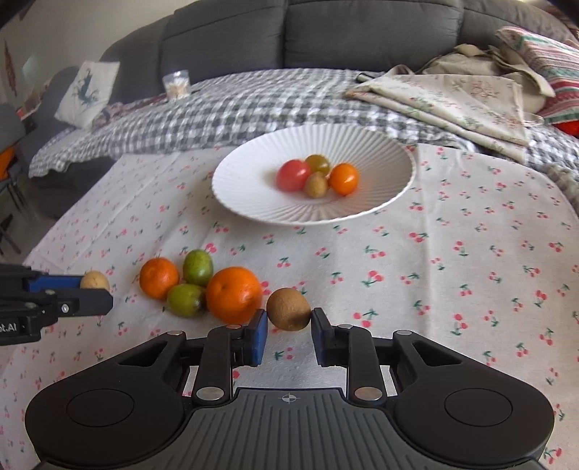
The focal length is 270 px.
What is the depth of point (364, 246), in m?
0.232
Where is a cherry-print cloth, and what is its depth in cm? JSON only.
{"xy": [471, 261], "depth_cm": 19.8}
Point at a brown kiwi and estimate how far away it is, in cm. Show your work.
Position in the image: (288, 309)
Edge pixels: (274, 291), (302, 329)
Apparent span = √((302 − 274)² + (329 − 291)²) = 47 px
Physical span ≈ 2.5 cm
Distance = focal length × physical span / apparent span = 270 × 2.5 / 47 = 14.4 cm
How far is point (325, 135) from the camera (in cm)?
34.0
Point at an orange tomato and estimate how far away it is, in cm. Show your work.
Position in the image: (344, 176)
Edge pixels: (332, 168), (355, 188)
Apparent span = √((355 − 332)² + (188 − 168)²) = 30 px
Physical span ≈ 3.0 cm
Distance = focal length × physical span / apparent span = 270 × 3.0 / 30 = 27.0 cm
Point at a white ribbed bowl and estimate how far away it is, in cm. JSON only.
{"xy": [244, 180], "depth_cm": 29.6}
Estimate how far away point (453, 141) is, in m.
0.295
